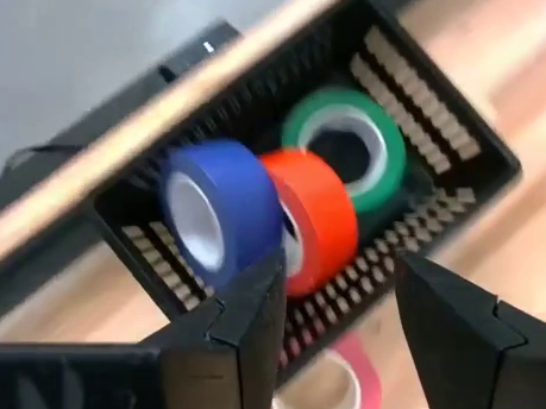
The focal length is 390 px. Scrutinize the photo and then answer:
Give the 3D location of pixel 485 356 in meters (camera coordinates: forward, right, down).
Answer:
(0.059, 0.034, 0.025)

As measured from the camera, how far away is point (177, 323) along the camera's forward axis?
0.07 metres

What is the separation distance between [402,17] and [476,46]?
4.7 centimetres

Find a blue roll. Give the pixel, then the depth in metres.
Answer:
(218, 209), 0.146 metres

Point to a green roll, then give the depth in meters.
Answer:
(352, 139), 0.200 meters

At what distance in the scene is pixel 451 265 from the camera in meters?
0.21

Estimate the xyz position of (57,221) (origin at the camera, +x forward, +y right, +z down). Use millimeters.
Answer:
(199, -106, 9)

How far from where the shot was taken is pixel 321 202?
15.2 centimetres

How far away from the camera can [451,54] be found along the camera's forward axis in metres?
0.22

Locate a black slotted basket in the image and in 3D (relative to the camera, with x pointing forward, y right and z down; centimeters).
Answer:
(445, 203), at (18.3, 8.5, 0.0)

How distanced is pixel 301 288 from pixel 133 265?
0.07m

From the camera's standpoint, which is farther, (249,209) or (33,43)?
(33,43)

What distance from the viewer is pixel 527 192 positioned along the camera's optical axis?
20.8 cm

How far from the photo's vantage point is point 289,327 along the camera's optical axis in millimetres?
183

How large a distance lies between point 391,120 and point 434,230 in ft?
0.19

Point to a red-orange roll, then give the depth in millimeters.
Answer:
[315,215], 150 millimeters

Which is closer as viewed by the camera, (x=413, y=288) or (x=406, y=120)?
(x=413, y=288)

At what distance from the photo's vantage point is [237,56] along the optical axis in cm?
21.8

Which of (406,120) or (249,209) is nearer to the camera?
(249,209)

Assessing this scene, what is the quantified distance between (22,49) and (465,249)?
1.31 m

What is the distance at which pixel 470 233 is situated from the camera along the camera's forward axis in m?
0.21
